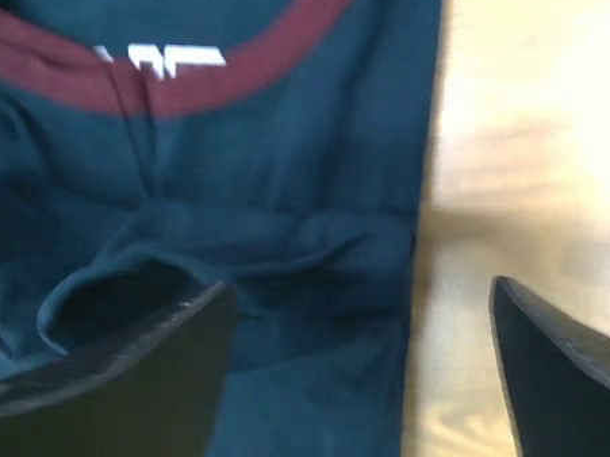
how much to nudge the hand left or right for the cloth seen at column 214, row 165 6.9 centimeters left, approximately.
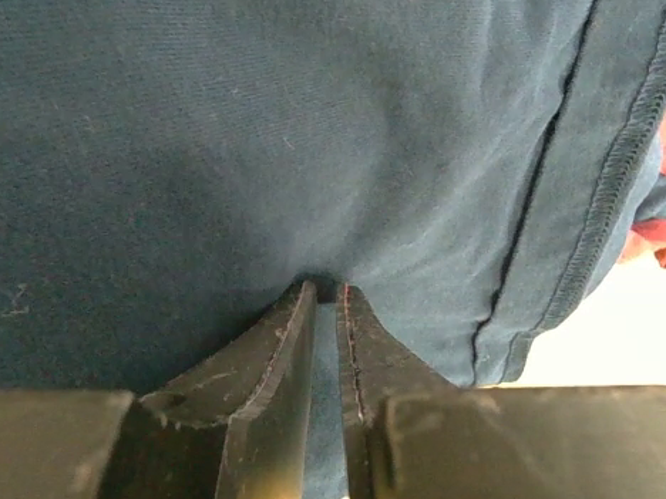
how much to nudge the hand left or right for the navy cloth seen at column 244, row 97 1.3 centimeters left, approximately.
